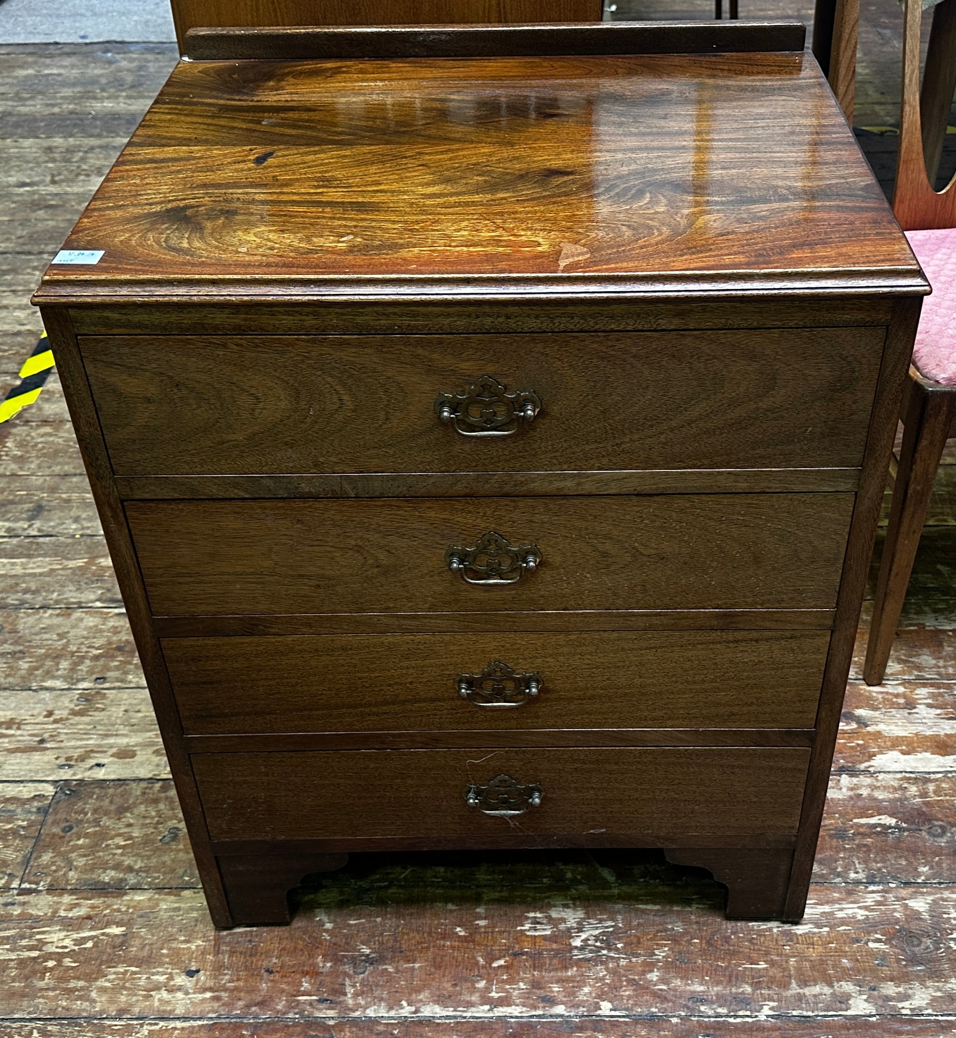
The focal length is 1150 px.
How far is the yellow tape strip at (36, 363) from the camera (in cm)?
235.2
